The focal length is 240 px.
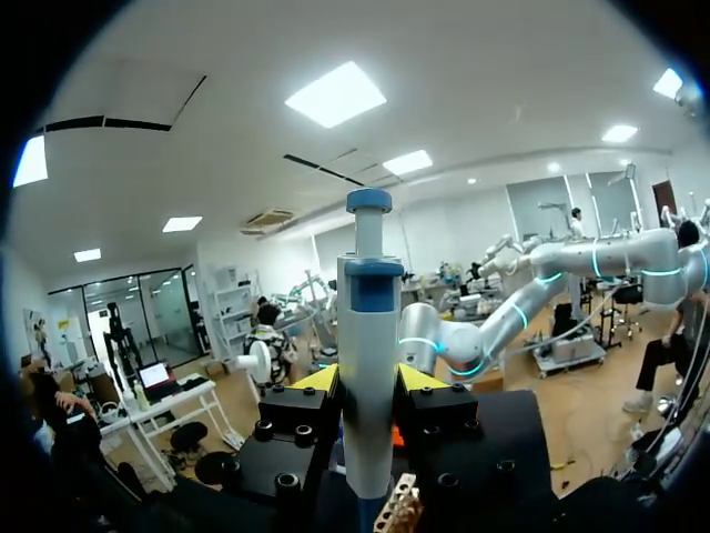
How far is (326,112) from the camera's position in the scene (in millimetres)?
1484

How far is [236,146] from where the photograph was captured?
5.377 ft

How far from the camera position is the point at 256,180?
2.458m

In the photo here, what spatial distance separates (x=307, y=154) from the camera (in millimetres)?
2227

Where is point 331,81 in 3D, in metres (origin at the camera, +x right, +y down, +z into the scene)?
(-0.229, -1.287, 1.132)

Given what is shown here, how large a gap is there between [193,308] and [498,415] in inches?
240.84

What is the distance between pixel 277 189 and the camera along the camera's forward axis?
2.899 metres

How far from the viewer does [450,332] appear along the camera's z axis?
0.504 meters

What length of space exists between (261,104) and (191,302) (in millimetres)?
5163

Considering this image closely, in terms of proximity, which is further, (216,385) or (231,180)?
(216,385)

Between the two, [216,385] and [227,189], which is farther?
[216,385]

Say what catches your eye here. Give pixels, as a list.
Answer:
- pipette (368, 368)

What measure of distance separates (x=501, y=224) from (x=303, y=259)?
5098 mm

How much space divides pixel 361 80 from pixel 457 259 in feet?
14.191

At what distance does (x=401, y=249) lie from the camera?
5408mm

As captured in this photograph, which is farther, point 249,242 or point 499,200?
point 249,242

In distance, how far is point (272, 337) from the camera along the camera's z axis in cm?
210.3

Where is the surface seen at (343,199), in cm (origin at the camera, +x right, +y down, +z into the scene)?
(-41.7, -144.6, 415.1)
